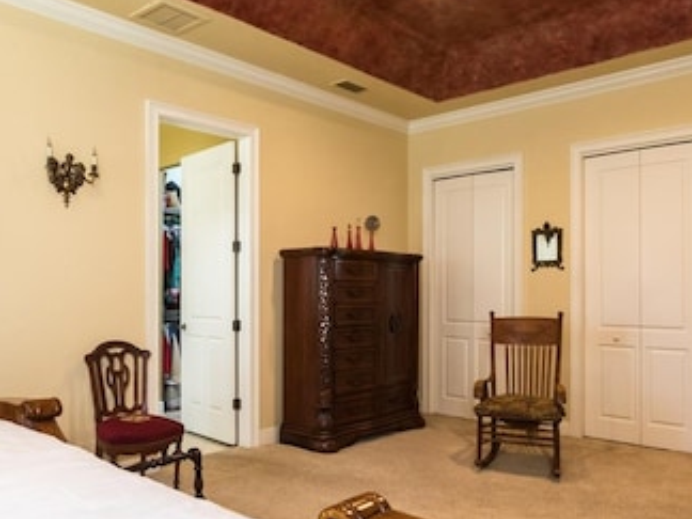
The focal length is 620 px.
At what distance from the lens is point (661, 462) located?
164 inches

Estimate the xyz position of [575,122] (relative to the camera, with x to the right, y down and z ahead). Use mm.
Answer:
(1788, -1066, 5076)

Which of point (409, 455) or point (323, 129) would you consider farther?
point (323, 129)

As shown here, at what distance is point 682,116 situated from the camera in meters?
4.62

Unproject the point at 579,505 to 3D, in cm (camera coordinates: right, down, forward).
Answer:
(123, 131, 330)

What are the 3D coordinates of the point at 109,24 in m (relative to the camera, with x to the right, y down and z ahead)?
(-1.41, -1.39, 3.65)

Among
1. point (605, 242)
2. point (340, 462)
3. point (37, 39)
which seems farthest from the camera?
point (605, 242)

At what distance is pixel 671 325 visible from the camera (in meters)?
4.58

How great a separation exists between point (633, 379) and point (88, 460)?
4.30m

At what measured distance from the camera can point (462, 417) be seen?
5.53 m

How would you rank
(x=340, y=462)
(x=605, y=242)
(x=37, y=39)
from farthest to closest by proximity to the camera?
1. (x=605, y=242)
2. (x=340, y=462)
3. (x=37, y=39)

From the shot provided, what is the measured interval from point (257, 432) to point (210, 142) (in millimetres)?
2462

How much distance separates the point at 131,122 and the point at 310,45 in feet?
4.32

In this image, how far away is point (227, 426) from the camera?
449cm

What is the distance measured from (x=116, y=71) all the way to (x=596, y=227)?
3.66m

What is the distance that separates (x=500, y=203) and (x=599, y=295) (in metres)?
1.12

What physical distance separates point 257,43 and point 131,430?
255cm

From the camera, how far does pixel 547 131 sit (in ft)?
17.1

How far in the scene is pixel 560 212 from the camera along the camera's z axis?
509 cm

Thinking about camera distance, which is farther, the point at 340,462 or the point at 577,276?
the point at 577,276

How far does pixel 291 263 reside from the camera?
4.56 m

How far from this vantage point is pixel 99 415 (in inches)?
130
